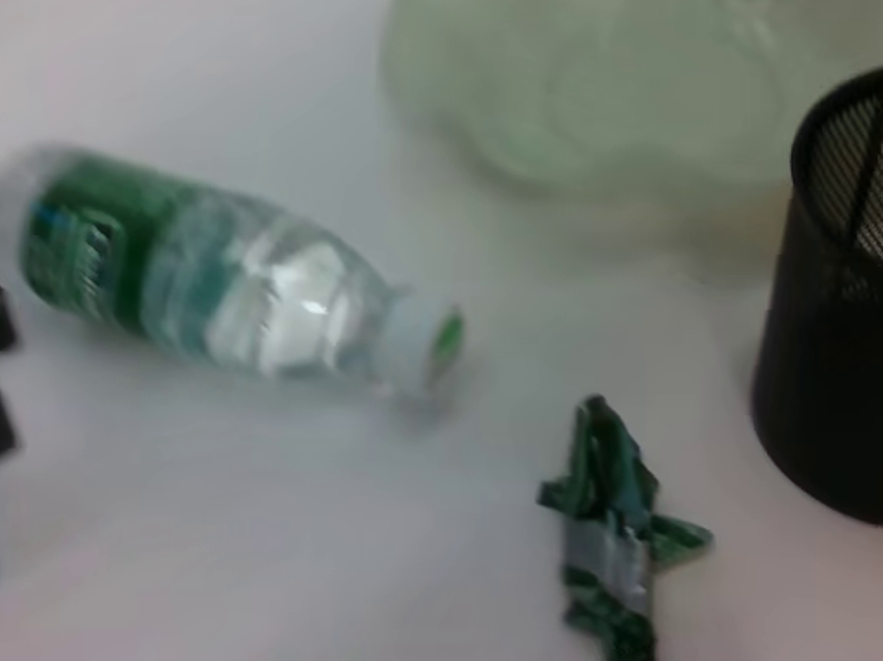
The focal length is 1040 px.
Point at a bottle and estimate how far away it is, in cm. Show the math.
Pixel: (225, 284)
Edges: (197, 358), (244, 195)
Apparent size = √((244 − 197)² + (358 − 195)²) = 170 px
True size ≈ 5.7 cm
Distance from the camera = focal length × true size / apparent size = 1040 × 5.7 / 170 = 34.9 cm
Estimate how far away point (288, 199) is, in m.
0.427
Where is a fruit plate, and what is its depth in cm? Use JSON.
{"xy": [641, 21], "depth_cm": 45.9}
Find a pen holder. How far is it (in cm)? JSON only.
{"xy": [864, 301], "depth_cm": 24.4}
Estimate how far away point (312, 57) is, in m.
0.490
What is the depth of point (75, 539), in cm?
33.7
